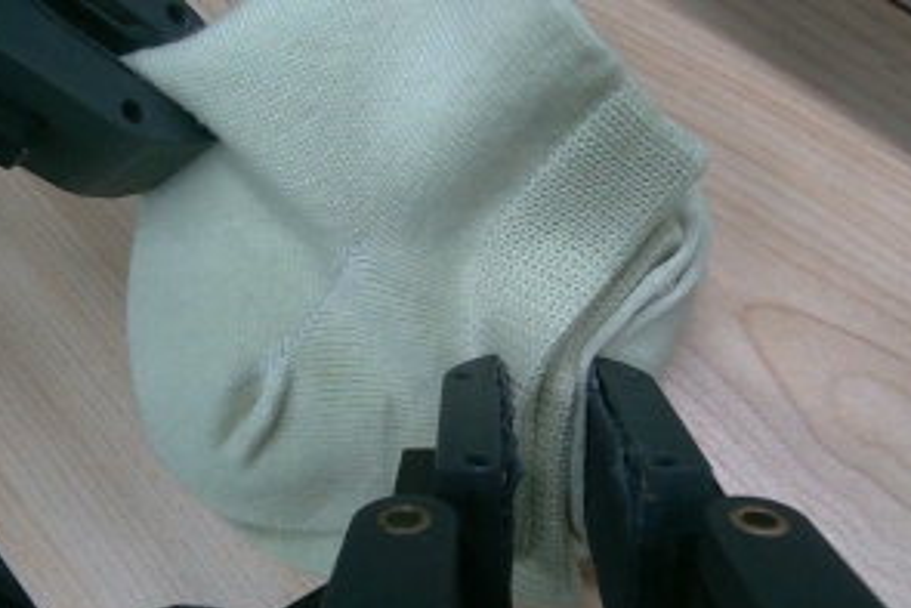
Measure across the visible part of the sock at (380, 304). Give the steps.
True span ~ 7.4 cm
Edges: (128, 304), (677, 304)
Span in pixels = 677 - 128 = 549 px
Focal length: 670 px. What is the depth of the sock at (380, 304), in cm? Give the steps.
Depth = focal length * true span / span in pixels = 670 * 7.4 / 549 = 9.0 cm
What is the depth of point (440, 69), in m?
0.079
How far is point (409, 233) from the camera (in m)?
0.085
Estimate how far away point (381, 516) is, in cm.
6.5
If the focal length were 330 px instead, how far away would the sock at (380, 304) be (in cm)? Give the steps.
Depth = focal length * true span / span in pixels = 330 * 7.4 / 549 = 4.4 cm
